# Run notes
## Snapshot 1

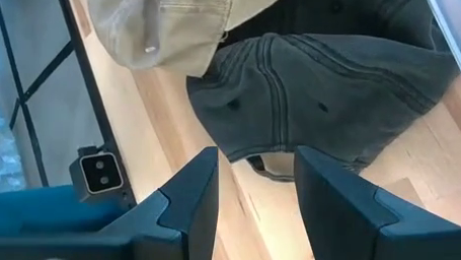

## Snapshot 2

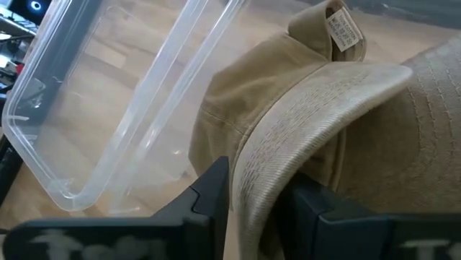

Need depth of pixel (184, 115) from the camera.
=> around 13.9 in
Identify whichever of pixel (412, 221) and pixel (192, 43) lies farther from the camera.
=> pixel (192, 43)
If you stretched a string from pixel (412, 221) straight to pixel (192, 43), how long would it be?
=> around 15.1 in
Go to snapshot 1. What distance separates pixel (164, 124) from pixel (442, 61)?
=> around 10.4 in
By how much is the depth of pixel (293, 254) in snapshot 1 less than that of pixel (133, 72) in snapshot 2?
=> 5.2 in
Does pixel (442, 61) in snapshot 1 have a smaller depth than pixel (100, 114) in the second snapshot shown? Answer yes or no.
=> yes
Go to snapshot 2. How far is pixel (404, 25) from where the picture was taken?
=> around 10.2 in
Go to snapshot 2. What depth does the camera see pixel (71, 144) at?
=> around 17.6 in
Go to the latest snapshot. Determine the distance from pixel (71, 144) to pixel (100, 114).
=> around 3.4 in
